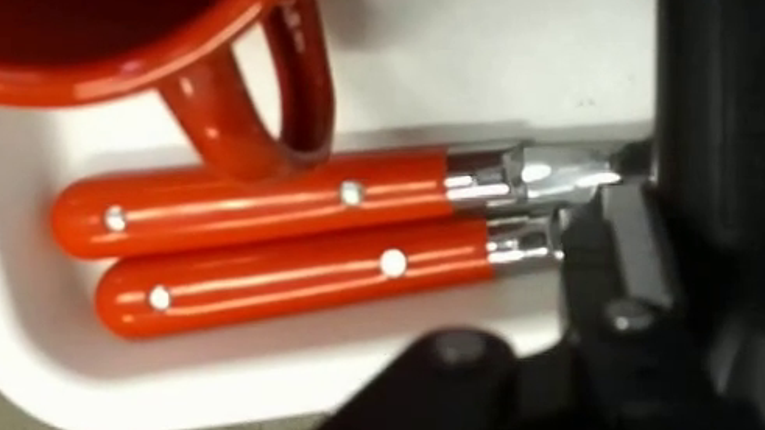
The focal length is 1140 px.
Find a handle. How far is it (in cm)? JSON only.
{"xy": [186, 293], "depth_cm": 24.1}
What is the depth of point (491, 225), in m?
0.24
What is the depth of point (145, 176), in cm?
24.1
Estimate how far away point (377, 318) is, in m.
0.24
